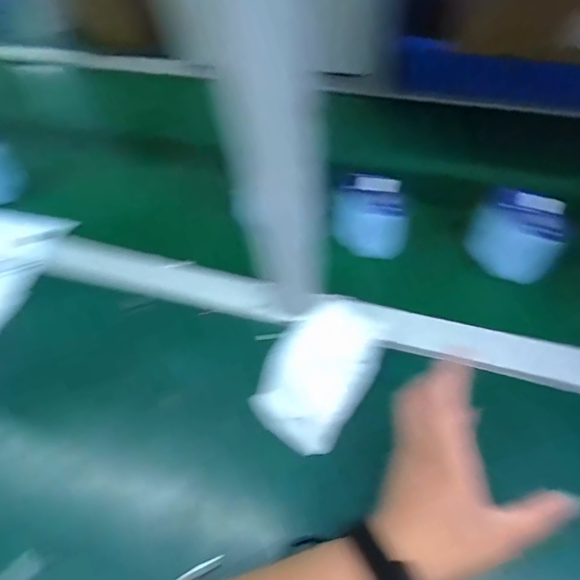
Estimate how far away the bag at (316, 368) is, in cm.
40.0
